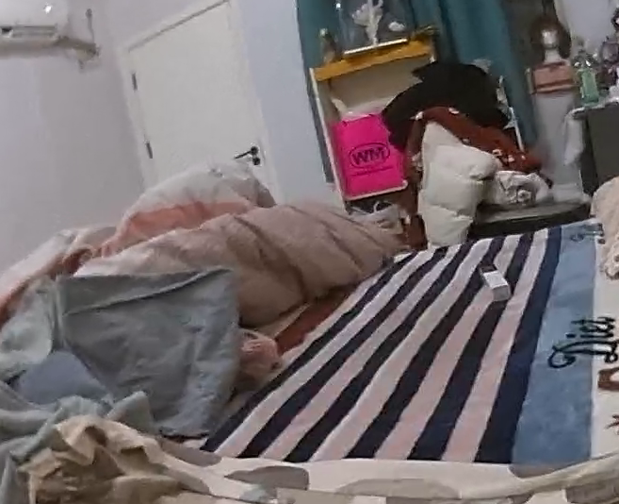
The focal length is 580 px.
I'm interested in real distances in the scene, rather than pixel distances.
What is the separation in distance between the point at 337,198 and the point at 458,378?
2710 mm

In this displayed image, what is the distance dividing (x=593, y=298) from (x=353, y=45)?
2.554 m

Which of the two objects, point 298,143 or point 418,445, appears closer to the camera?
point 418,445

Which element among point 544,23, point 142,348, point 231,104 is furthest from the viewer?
point 231,104

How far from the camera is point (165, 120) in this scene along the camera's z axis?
372.3 cm

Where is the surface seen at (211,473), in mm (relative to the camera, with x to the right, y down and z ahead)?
(-104, 210, 543)

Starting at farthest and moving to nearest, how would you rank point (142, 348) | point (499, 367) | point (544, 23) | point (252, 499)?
point (544, 23) > point (142, 348) > point (499, 367) > point (252, 499)

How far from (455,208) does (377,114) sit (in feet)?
3.341

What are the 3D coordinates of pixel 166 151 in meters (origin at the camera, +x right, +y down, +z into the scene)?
(-0.966, -0.689, 3.768)

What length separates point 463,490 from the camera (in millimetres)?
398

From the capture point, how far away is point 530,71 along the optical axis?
2.824 metres

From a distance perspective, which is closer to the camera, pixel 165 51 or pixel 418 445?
pixel 418 445

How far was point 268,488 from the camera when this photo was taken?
49.8cm

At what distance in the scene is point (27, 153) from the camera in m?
3.001

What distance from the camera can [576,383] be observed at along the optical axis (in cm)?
51.5

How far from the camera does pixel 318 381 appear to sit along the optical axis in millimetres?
753

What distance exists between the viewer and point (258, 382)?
79.1cm

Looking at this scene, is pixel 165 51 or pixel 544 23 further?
pixel 165 51

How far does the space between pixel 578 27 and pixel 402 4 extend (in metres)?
0.909

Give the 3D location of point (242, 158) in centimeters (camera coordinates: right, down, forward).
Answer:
(-42.5, -58.3, 355.7)

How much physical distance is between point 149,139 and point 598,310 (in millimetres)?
3559

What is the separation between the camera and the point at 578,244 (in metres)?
1.052

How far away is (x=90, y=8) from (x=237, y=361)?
3.668 metres
